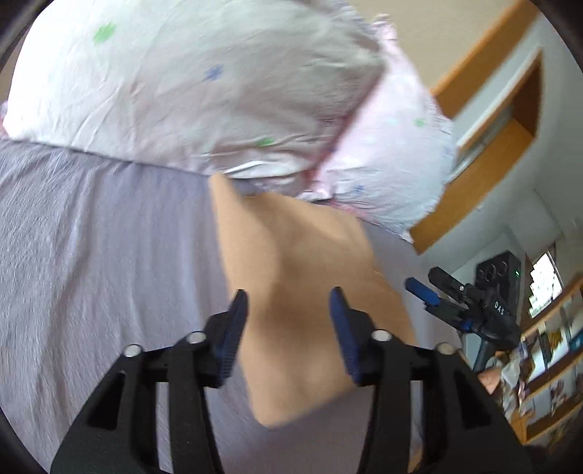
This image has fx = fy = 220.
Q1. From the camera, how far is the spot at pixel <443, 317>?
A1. 9.8 in

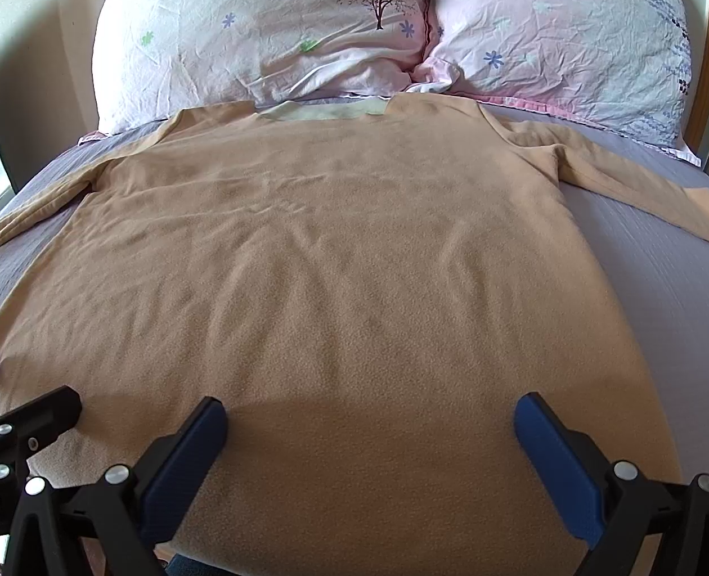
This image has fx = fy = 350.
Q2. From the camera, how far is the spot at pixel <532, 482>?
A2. 3.5 in

